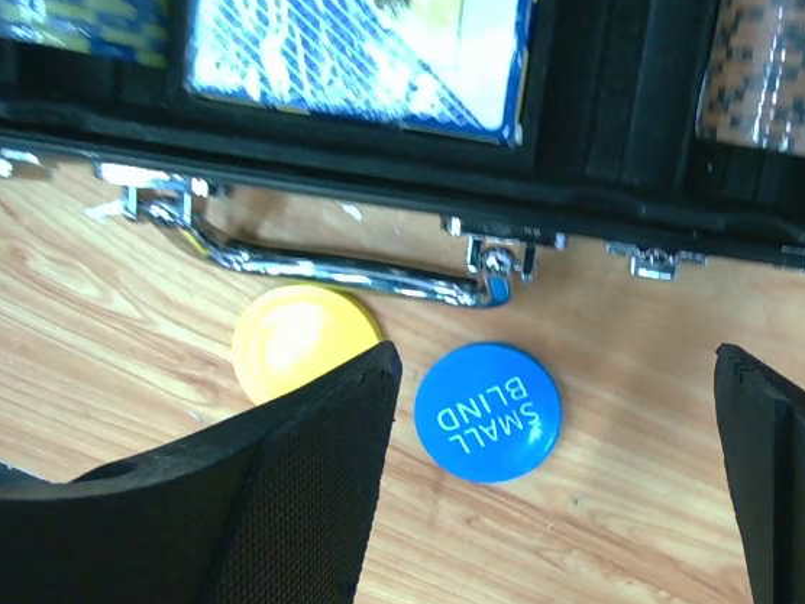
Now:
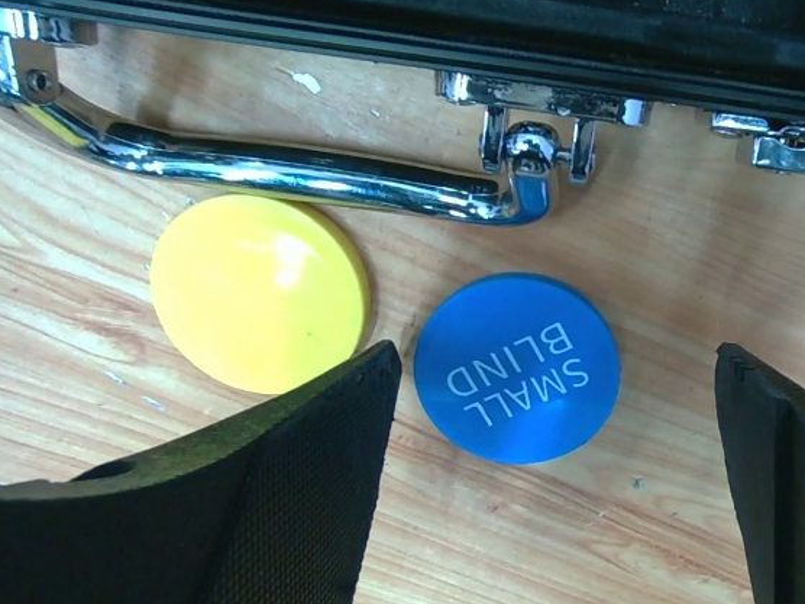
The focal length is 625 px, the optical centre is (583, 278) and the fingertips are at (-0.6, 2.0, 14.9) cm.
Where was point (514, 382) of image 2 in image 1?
[486, 420]
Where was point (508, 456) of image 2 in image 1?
[480, 478]
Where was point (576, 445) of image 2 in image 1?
[530, 469]
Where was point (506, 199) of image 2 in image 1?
[482, 291]
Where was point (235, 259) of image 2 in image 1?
[293, 330]
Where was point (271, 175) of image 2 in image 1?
[325, 273]
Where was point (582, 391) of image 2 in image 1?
[534, 427]
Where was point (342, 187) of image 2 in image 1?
[372, 281]
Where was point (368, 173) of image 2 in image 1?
[391, 273]
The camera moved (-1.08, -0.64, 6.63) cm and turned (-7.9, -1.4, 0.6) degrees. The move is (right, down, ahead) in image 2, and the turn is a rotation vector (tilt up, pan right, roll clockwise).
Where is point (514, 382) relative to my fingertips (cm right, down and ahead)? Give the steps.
Same point in image 1: (486, 420)
Lens distortion: small
Without the rotation = (486, 420) rotated by (7.9, 1.4, -0.6) degrees = (505, 332)
Disparity in y = 332 - 382 = -50 px
Pixels from centre = 332 - 278 = 54 px
Depth = (focal length · move down - pixels from centre · move ahead) / disparity = (625 · (-0.64) - 54 · 6.63) / (-50) = (-400 - 358.02) / (-50) = -758.02 / (-50) = 15.2 cm
Right of the camera = (x - centre x) · depth / focal length = (514 - 583) · 15.2 / 625 = -1.7 cm
Down from the camera = (y - centre y) · depth / focal length = (382 - 278) · 15.2 / 625 = 2.5 cm
Offset = (right, down, depth) - fingertips = (-1.7, 2.5, 15.2) - (-0.6, 2.0, 14.9) = (-1.1, 0.5, 0.3) cm
Between the fingers? yes
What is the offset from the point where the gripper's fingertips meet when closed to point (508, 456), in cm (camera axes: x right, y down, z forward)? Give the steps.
Same point in image 1: (480, 478)
Lens distortion: small
Without the rotation = (480, 478) rotated by (7.9, 1.4, -0.6) degrees = (500, 387)
Disparity in y = 387 - 456 = -69 px
Pixels from centre = 387 - 278 = 109 px
Depth = (focal length · move down - pixels from centre · move ahead) / disparity = (625 · (-0.64) - 109 · 6.63) / (-69) = (-400 - 722.67) / (-69) = -1122.67 / (-69) = 16.3 cm
Right of the camera = (x - centre x) · depth / focal length = (508 - 583) · 16.3 / 625 = -2.0 cm
Down from the camera = (y - centre y) · depth / focal length = (456 - 278) · 16.3 / 625 = 4.6 cm
Offset = (right, down, depth) - fingertips = (-2.0, 4.6, 16.3) - (-0.6, 2.0, 14.9) = (-1.4, 2.6, 1.4) cm
Between the fingers? no
